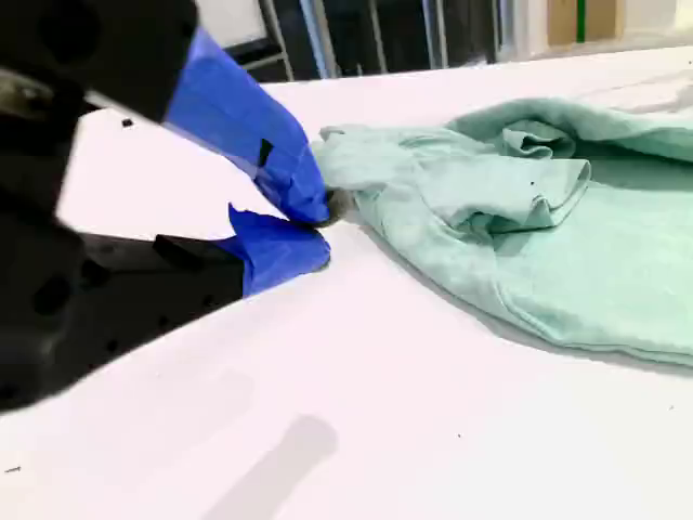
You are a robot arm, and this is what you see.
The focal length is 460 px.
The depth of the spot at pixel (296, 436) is 0.137 m.
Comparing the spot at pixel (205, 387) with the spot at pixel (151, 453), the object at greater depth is the spot at pixel (205, 387).
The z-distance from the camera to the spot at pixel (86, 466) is 0.144 m.
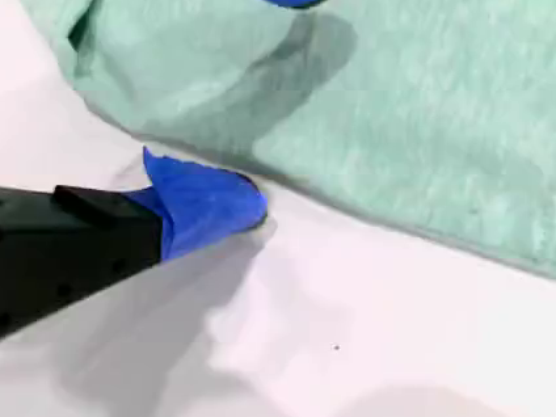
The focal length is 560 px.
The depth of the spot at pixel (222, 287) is 0.150 m.
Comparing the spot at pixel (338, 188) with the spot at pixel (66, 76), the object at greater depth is the spot at pixel (66, 76).
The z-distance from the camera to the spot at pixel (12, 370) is 0.161 m.
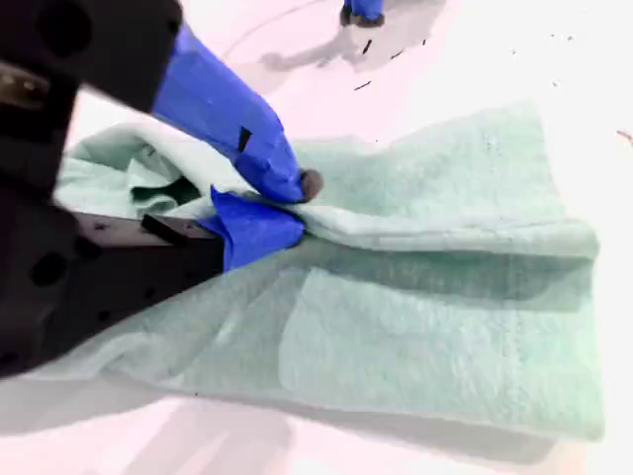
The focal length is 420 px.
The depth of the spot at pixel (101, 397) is 0.179 m.
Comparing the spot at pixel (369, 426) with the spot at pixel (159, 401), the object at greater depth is the spot at pixel (159, 401).
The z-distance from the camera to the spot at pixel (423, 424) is 0.140 m.
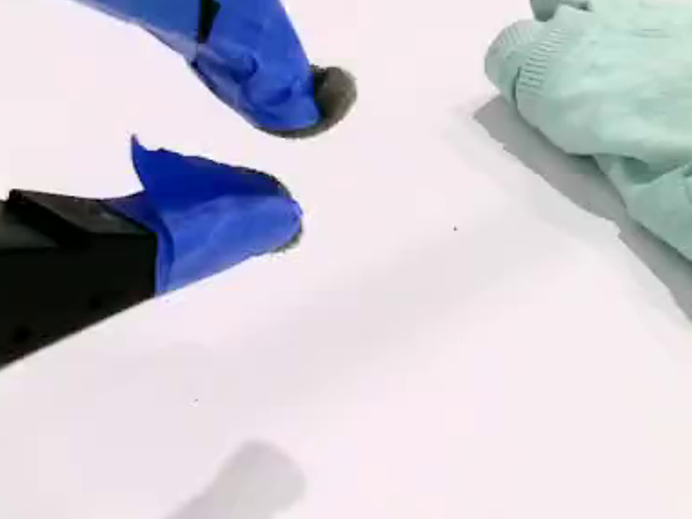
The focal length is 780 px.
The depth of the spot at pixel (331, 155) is 0.262 m.
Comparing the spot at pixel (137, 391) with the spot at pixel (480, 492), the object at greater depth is the spot at pixel (137, 391).
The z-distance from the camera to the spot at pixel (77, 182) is 0.279 m.
